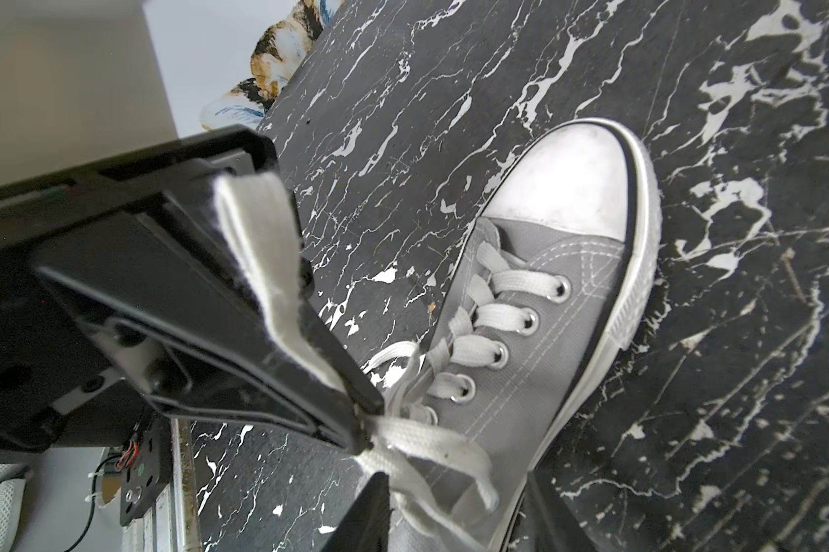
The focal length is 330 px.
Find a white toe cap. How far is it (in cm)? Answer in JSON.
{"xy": [562, 189], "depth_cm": 13.5}
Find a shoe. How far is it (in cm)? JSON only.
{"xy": [553, 279], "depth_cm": 12.2}
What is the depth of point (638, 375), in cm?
13.9
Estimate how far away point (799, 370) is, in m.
0.12
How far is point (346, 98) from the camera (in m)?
0.35
